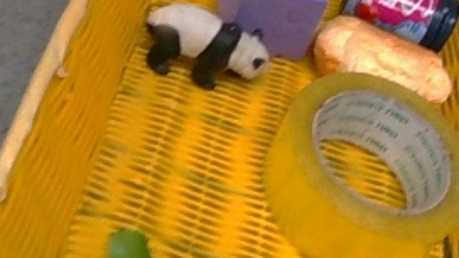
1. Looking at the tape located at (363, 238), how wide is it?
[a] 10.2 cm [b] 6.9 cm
a
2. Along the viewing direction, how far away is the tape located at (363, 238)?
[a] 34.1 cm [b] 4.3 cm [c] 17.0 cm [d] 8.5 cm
a
